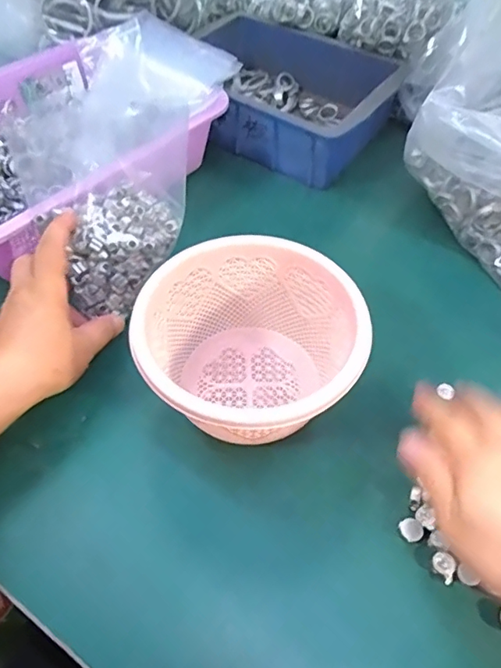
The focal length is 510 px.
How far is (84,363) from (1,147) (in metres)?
0.284

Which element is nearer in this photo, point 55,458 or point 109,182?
point 55,458

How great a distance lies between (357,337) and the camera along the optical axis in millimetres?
318

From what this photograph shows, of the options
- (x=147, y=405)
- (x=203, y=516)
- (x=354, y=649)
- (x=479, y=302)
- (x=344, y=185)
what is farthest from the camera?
(x=344, y=185)

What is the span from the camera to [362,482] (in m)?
0.350

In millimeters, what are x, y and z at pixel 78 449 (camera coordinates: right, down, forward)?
(-124, 83, 367)

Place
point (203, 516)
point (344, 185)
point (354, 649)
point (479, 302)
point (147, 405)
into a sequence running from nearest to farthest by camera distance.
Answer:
1. point (354, 649)
2. point (203, 516)
3. point (147, 405)
4. point (479, 302)
5. point (344, 185)

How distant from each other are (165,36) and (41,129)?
0.554ft

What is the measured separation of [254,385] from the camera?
0.392m

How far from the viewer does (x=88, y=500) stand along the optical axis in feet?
1.144

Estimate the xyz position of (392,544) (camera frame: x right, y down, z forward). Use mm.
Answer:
(91, 134, 324)

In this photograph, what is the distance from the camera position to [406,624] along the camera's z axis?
0.977 ft

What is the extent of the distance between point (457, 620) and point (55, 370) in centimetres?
29.1

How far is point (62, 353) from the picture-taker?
341mm

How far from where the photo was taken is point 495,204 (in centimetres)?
43.7

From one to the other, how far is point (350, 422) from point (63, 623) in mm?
225

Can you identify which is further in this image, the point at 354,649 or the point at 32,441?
the point at 32,441

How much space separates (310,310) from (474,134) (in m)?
0.179

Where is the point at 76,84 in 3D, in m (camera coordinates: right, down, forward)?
(-0.195, -0.279, 0.571)

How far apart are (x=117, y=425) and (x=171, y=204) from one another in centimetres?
18.0

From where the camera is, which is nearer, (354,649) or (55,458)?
(354,649)

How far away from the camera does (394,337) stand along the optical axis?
44.1 cm

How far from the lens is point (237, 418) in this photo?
0.950ft
